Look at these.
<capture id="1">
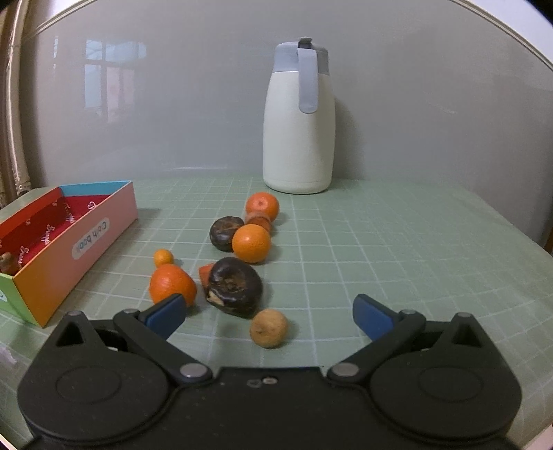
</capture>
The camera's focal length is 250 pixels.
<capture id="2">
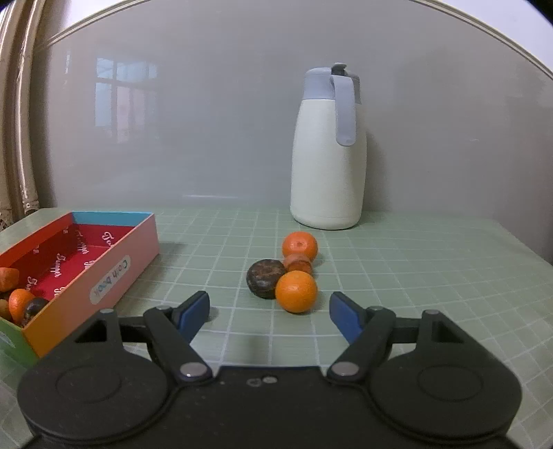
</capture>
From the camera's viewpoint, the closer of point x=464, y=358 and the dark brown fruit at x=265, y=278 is point x=464, y=358.
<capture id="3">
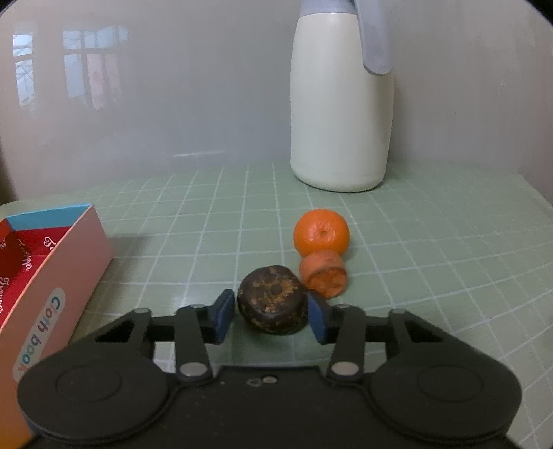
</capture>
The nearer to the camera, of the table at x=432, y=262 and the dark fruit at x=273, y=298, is the dark fruit.
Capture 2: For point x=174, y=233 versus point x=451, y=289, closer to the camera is point x=451, y=289.
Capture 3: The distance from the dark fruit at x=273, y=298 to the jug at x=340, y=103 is 20.0 cm.
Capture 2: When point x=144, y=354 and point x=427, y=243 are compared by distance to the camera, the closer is point x=144, y=354.
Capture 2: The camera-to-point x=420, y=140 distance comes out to 43.8 cm.
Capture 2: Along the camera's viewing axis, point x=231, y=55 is 40.6 cm out.
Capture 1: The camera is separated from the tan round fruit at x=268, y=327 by 15.5 cm.
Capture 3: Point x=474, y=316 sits 13.4 cm from the camera.
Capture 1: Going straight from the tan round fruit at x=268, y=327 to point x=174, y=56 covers 53.9 cm.
